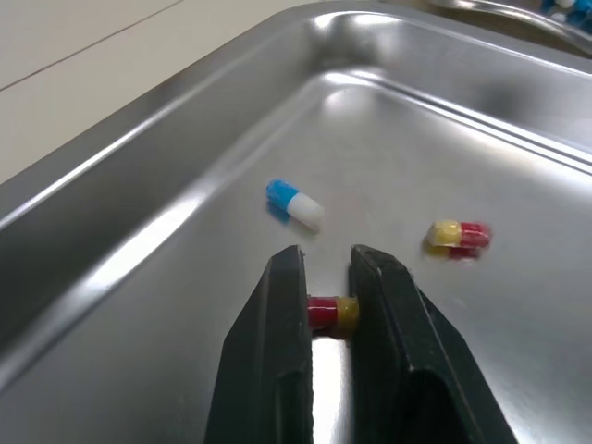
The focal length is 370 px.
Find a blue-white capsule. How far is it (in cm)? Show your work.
Pixel: (284, 196)
Edge pixels: (267, 184), (321, 220)
Size in pixels = √((321 − 267)² + (220 − 184)²) = 65 px
True size ≈ 2.1 cm
Distance from the camera = focal length × true size / size in pixels = 370 × 2.1 / 65 = 12.0 cm
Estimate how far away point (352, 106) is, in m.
0.152
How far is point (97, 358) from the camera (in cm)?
8.6
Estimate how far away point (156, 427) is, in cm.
7.9
